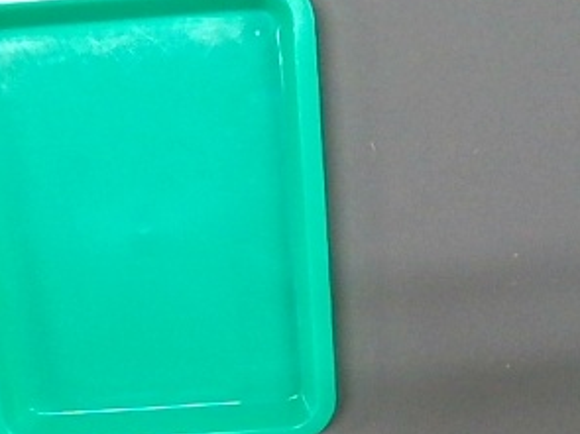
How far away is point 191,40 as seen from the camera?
1.759 feet

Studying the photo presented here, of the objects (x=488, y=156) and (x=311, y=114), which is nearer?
(x=311, y=114)

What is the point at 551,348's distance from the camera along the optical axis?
0.573 meters

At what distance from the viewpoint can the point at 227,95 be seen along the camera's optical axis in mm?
542

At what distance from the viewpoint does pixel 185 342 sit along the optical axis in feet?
1.873

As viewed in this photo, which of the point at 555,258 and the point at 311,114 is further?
the point at 555,258

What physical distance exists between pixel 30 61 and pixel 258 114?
0.160m

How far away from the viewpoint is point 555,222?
557 millimetres

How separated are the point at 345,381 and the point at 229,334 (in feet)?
0.317

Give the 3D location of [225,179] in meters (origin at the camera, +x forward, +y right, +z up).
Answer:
(0.551, -0.046, 0.025)

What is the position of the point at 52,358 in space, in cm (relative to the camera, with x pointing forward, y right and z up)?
(57.3, -18.2, -10.8)

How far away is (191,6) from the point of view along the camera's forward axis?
528mm

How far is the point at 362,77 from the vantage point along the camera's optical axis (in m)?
0.540

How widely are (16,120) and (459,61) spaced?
309mm

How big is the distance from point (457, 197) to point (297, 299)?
5.36 inches

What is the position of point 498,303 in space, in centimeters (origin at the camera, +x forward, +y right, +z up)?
(56.7, 15.6, -6.5)

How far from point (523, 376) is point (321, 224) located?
0.203 meters

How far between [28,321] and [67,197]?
0.330 feet

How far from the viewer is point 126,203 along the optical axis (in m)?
0.554

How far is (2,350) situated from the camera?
557 millimetres

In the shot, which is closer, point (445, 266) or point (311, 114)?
point (311, 114)
